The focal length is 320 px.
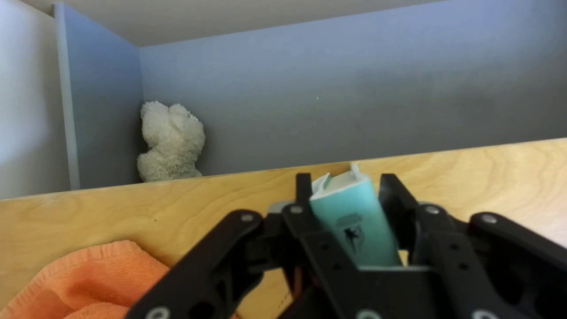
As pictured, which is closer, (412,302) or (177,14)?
(412,302)

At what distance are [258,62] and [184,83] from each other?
125 millimetres

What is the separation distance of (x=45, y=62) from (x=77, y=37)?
0.102 metres

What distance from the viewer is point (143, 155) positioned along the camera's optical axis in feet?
1.579

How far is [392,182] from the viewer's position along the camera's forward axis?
0.509 ft

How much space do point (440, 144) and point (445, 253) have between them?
1.421 feet

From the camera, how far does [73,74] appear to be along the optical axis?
39.2 centimetres

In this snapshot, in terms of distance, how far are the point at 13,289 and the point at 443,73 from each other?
1.899 feet

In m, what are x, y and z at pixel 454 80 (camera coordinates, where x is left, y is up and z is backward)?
(-0.249, 0.118, -0.479)

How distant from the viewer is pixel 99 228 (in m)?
0.301

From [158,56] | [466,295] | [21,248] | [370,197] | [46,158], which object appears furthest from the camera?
[158,56]

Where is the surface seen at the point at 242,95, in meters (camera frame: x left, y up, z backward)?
(0.070, 0.104, -0.521)

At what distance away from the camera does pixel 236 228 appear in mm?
111

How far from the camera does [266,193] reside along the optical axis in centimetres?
28.2

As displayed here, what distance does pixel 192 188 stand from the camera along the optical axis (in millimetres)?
290

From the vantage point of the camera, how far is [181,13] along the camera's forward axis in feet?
1.492

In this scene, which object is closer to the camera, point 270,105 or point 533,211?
point 533,211

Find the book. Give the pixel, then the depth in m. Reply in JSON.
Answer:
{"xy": [354, 230], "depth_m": 0.135}
